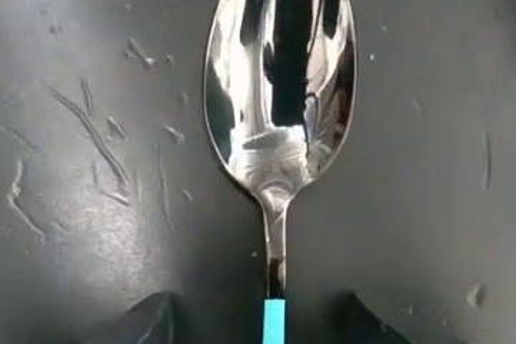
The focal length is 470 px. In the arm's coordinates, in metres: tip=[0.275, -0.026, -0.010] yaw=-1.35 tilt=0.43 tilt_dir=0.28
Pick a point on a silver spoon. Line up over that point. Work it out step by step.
Silver spoon: pixel (280, 70)
Where the gripper would land: (270, 317)
Gap right in the image ≈ 0.002 m
Gap up in the image ≈ 0.055 m
Image right, in the arm's axes = (cos(yaw), sin(yaw)) = (cos(-1.35), sin(-1.35)) = (0.219, -0.976)
Image up, in the arm's axes = (-sin(yaw), cos(yaw)) = (0.976, 0.219)
Move = gap right · image right + gap up · image up = 0.002 · (0.219, -0.976) + 0.055 · (0.976, 0.219) = (0.054, 0.010) m
New position = tip + move = (0.275, -0.026) + (0.054, 0.010) = (0.329, -0.016) m
Length of the move = √(0.054² + 0.010²) = 0.055 m
Already lined up (within 0.02 m)? 0.055 ≥ 0.02, so no
